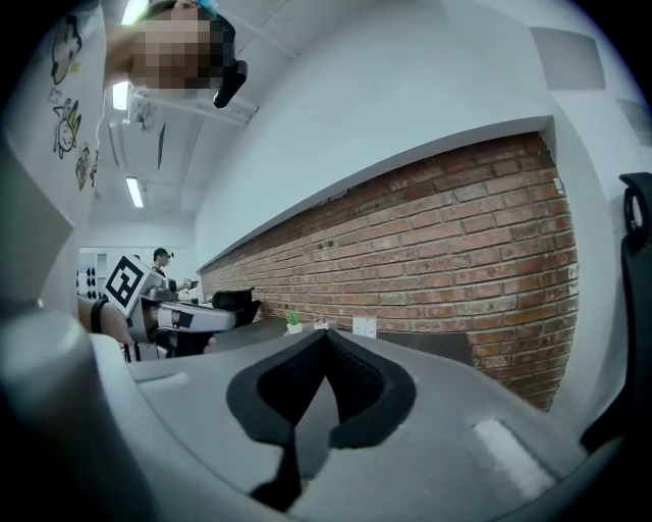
Query: For the spot at pixel (x=212, y=272) and the spot at pixel (x=328, y=314), which is farther from the camera?
Result: the spot at pixel (x=212, y=272)
Query: Which has the lower depth value, the spot at pixel (x=197, y=242) or the spot at pixel (x=319, y=243)?
Result: the spot at pixel (x=319, y=243)
Query: How far back from the lens is the spot at pixel (x=371, y=152)? Roughly is fine.
Result: 50 centimetres
Query: From this vantage point, how far off is the spot at pixel (x=449, y=141)? Roughly is fine.
Result: 35 centimetres
Query: Compute the depth of the spot at pixel (x=191, y=190) in camera coordinates. Roughly is fine.
Result: 246 centimetres
Query: The spot at pixel (x=328, y=314) and the spot at pixel (x=197, y=242): distance? Roughly is fine.
Result: 359 centimetres
